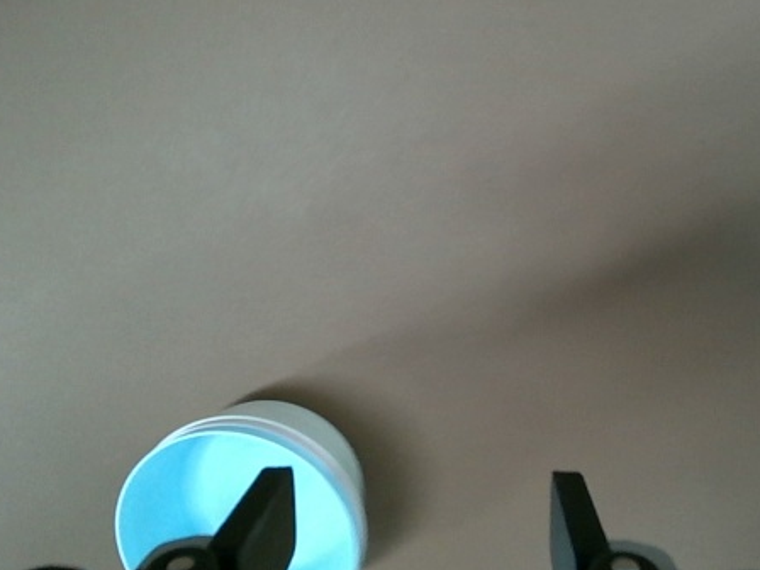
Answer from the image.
### what is distance of the small round white plastic bowl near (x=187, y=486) to the camera
Answer in m. A rough figure will do. Digits only.
0.35

### Sideways, where's the small round white plastic bowl compared to the fingertips? Answer in m. A rough figure will do.
left: 0.14

